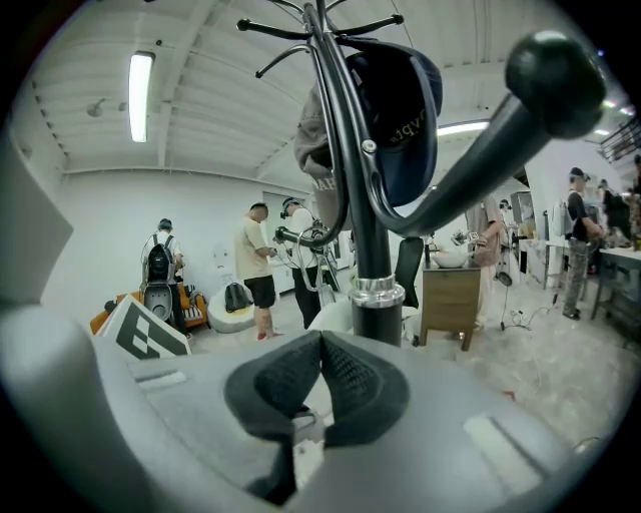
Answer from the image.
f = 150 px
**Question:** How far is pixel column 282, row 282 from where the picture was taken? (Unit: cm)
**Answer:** Roughly 342.3 centimeters.

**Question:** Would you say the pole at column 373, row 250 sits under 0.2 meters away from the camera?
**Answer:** Yes.

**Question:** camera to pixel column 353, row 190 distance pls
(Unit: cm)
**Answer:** Roughly 13.1 centimeters.

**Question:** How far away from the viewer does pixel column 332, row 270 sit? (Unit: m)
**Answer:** Roughly 1.587 meters.

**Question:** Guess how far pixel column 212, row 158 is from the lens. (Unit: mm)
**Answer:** Roughly 2219 millimeters.

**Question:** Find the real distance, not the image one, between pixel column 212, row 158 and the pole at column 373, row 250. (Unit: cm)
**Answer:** Roughly 350.9 centimeters.

